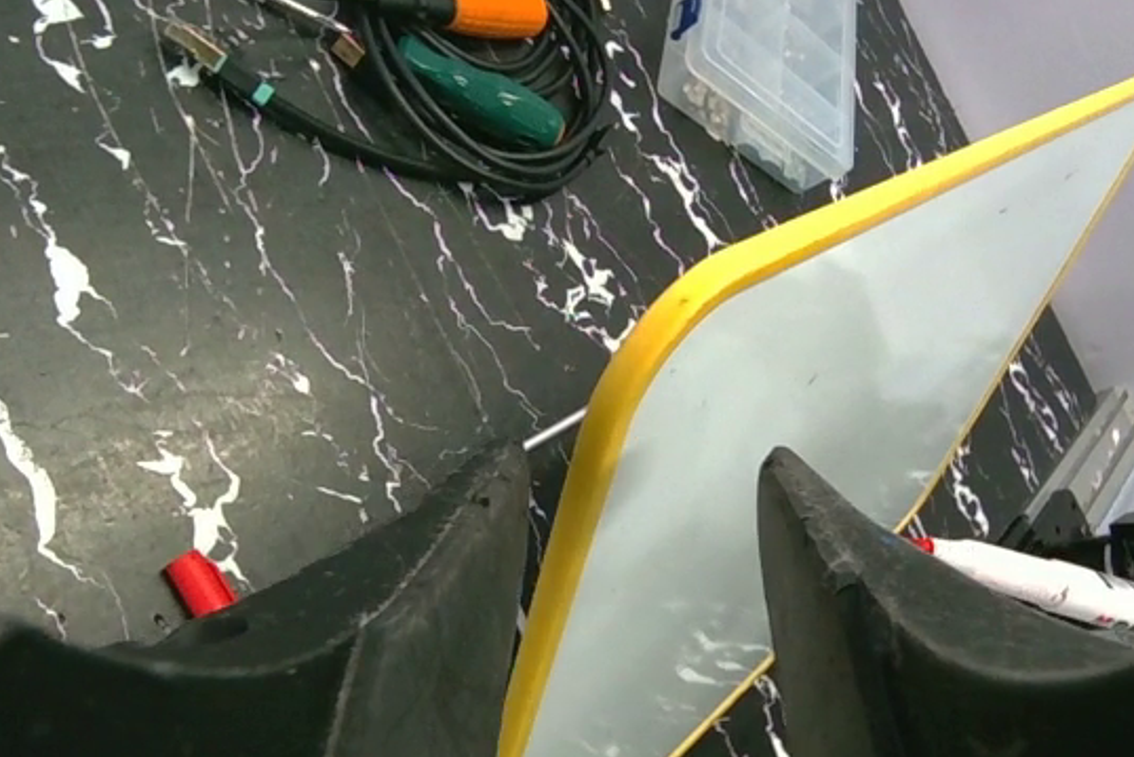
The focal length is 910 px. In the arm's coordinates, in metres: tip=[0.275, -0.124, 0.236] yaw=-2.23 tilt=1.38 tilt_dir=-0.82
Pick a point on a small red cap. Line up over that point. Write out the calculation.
Small red cap: at (197, 580)
Spot straight below the gripper: (637, 452)
Offset right in the picture ≈ -0.007 m
Offset up in the picture ≈ 0.009 m (measured parallel to the ground, though from here the point appears below the landing spot)
Picture right, in the arm's axes = (cos(yaw), sin(yaw)) = (cos(-2.23), sin(-2.23)) = (-0.612, -0.790)
Picture up, in the arm's axes = (-sin(yaw), cos(yaw)) = (0.790, -0.612)
Move = offset right * picture right + offset up * picture up = -0.007 * (-0.612, -0.790) + 0.009 * (0.790, -0.612) = (0.011, 0.000) m
Goal = tip + move = (0.275, -0.124) + (0.011, 0.000) = (0.286, -0.124) m
Length of the move = sqrt(0.011^2 + 0.000^2) = 0.011 m
Lined up before the move (within 0.02 m)? 0.011 < 0.02, so yes
